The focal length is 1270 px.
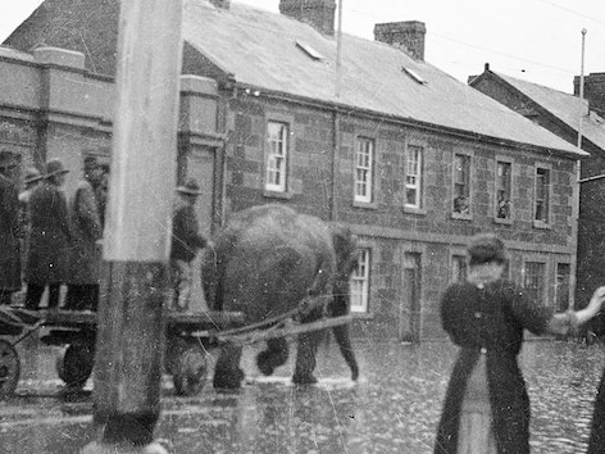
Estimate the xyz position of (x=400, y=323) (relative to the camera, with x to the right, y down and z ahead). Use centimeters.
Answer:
(223, 221, 2916)

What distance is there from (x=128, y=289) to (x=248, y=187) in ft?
65.5

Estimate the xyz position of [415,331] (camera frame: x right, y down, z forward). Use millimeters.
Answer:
(2553, 2356, 28818)

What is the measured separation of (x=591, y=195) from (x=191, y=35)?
63.1 ft

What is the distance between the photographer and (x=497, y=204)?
112ft

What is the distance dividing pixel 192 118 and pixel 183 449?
16982 mm

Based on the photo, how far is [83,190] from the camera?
1231cm

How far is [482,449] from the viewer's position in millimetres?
6588

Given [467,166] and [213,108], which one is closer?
[213,108]

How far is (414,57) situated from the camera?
4264 centimetres

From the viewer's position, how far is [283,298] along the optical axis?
14.8m

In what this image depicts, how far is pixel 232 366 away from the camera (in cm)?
1404

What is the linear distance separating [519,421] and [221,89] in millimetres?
20814

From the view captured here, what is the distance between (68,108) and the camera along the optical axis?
24472mm

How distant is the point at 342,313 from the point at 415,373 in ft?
8.79

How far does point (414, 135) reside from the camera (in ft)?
99.0

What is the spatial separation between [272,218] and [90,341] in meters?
3.39

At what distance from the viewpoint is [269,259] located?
1479 cm

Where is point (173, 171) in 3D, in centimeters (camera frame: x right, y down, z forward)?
(-71, -31, 698)

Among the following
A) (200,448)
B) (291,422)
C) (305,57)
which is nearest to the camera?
(200,448)

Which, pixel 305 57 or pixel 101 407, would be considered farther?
pixel 305 57

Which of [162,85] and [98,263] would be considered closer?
[162,85]

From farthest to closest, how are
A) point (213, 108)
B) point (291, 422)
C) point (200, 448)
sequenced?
1. point (213, 108)
2. point (291, 422)
3. point (200, 448)
